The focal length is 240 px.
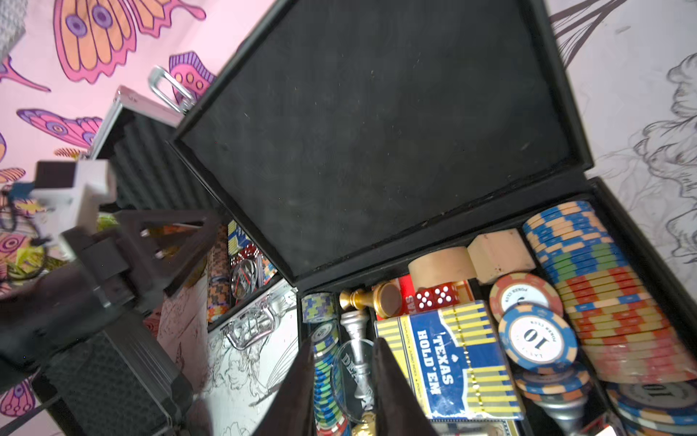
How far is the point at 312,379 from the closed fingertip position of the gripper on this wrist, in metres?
0.015

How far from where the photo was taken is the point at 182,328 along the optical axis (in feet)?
1.767

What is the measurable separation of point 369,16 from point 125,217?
9.17 inches

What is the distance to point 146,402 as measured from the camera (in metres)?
0.397

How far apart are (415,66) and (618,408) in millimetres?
222

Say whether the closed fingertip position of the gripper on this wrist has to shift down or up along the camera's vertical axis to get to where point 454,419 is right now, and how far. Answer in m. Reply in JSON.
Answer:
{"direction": "down", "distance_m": 0.080}

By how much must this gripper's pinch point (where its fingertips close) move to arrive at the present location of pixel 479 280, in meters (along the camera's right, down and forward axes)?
(0.104, -0.003, 0.092)

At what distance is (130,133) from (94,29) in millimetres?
134

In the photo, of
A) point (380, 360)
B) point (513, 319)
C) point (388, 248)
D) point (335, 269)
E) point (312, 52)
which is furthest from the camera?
point (335, 269)

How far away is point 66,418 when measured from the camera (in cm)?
48.7

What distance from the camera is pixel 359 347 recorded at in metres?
0.233

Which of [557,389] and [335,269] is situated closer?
[557,389]

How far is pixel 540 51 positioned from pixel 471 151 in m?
0.067

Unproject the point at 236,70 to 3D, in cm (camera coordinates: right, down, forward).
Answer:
(-8.9, -11.2, 20.5)

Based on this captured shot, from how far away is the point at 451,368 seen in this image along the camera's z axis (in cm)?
17.4

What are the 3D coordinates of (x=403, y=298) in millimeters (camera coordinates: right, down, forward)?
(57, 74, 228)

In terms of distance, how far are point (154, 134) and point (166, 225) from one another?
0.552 ft

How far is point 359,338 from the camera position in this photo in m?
0.238

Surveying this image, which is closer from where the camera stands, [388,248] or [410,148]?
[410,148]

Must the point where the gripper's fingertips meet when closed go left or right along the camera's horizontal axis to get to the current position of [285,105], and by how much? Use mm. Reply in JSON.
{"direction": "left", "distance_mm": 49}

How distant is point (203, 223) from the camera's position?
24.5 centimetres

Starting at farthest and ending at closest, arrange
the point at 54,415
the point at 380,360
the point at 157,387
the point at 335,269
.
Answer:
the point at 54,415 > the point at 157,387 > the point at 335,269 > the point at 380,360

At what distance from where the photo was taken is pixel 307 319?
0.889 ft

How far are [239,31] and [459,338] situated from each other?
16.70 inches

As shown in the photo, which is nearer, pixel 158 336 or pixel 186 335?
pixel 186 335

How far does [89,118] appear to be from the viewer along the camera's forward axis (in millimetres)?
408

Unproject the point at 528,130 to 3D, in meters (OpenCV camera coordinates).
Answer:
(0.135, -0.056, 0.177)
